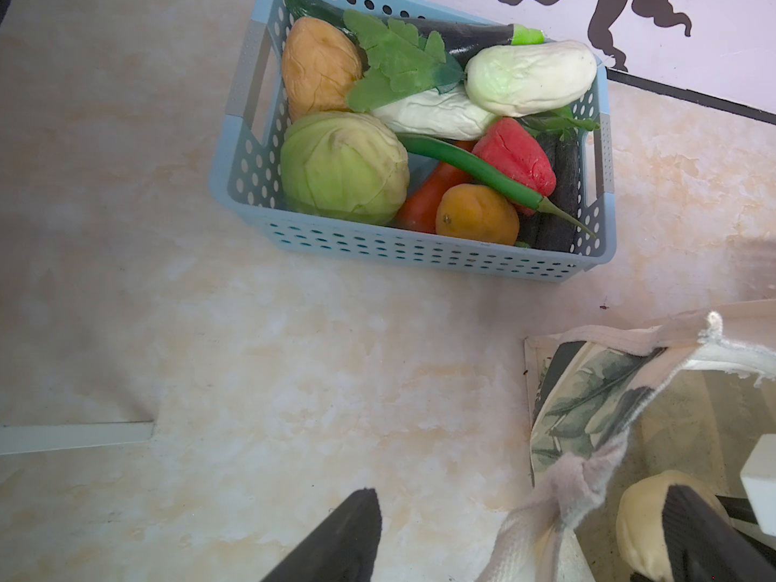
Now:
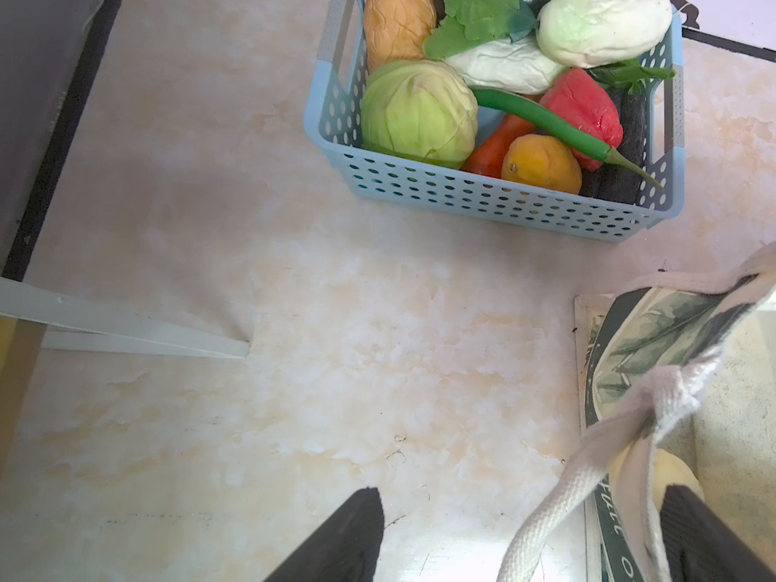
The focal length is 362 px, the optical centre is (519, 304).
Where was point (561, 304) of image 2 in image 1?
[505, 349]
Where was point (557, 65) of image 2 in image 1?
[488, 114]
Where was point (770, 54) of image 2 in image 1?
[693, 95]
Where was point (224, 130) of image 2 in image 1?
[122, 182]
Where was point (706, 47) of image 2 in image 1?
[634, 89]
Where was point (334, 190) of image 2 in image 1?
[255, 244]
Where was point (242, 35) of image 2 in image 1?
[145, 78]
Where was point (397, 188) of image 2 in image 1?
[324, 242]
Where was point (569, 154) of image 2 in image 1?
[504, 202]
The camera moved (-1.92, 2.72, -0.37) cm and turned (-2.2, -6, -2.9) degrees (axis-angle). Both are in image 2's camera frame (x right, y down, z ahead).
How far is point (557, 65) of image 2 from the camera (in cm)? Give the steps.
Match in image 1: (488, 114)
Lens distortion: small, but non-square pixels can throw off triangulation
Depth by eye ~ 32.5 cm
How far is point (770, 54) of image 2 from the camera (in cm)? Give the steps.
Match in image 1: (693, 95)
Lens distortion: small, but non-square pixels can throw off triangulation
Depth by eye ~ 49.6 cm
